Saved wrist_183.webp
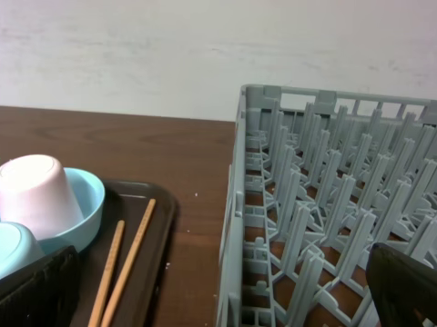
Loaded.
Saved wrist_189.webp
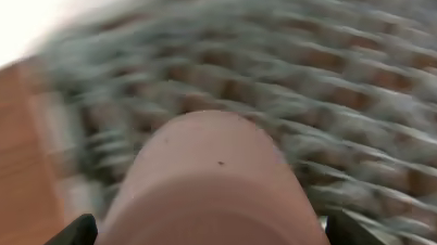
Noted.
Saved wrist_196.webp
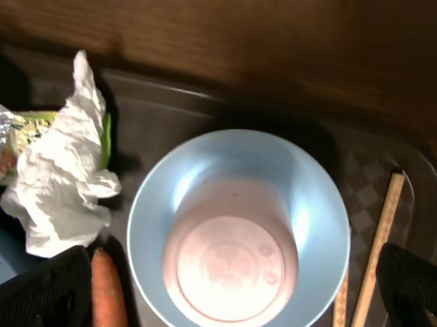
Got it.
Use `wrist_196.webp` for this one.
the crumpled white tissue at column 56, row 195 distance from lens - 18.2 centimeters
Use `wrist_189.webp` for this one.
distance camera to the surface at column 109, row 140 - 42.0 centimeters
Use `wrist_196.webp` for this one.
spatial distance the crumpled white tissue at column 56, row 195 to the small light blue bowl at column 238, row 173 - 11.3 centimeters
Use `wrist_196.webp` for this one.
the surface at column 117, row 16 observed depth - 21.0 centimeters
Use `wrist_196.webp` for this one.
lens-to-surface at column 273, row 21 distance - 20.2 centimeters
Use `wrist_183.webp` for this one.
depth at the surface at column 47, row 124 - 55.1 centimeters
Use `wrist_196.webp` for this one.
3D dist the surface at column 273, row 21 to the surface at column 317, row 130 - 8.2 centimeters
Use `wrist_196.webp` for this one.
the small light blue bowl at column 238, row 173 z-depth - 15.4 centimeters
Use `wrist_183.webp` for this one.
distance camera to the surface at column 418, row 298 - 7.1 centimeters
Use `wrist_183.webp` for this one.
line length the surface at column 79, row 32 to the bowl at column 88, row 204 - 37.1 centimeters
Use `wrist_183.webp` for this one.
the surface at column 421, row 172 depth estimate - 33.9 centimeters
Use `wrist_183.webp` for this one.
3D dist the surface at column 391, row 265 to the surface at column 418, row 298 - 1.1 centimeters
